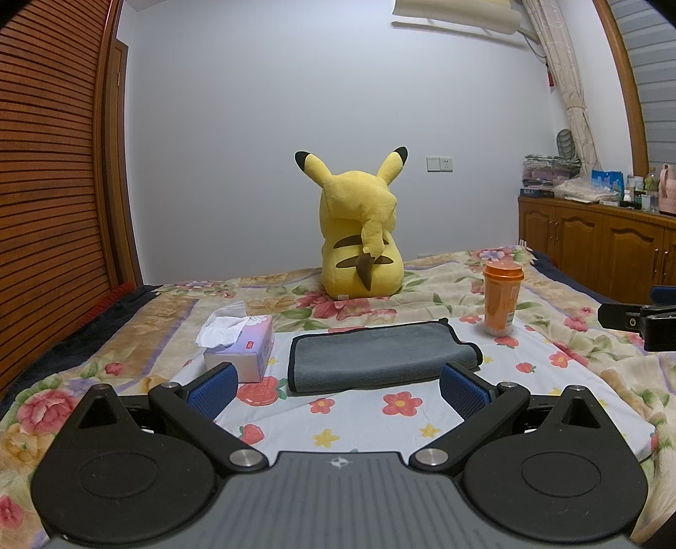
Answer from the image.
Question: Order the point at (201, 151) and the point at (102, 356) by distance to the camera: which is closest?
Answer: the point at (102, 356)

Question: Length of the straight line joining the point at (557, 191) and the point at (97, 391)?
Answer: ~1.989 meters

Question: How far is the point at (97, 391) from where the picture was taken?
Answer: ~0.073 meters

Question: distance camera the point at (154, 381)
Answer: ~0.483 meters

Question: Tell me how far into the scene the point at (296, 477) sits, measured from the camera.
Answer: ~0.054 meters

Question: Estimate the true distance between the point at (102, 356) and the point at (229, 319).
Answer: ~0.313 meters

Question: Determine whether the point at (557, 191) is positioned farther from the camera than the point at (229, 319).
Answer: yes

